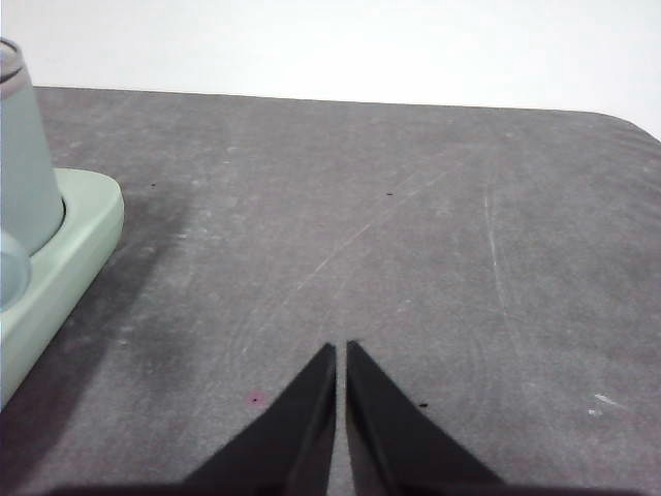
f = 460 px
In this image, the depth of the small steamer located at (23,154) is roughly 23.8 centimetres.
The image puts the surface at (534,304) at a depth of 32.6 centimetres.
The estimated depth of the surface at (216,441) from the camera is 22.7 centimetres.
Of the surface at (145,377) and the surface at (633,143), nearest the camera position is the surface at (145,377).
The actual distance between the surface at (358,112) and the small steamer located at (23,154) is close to 47.8 centimetres.
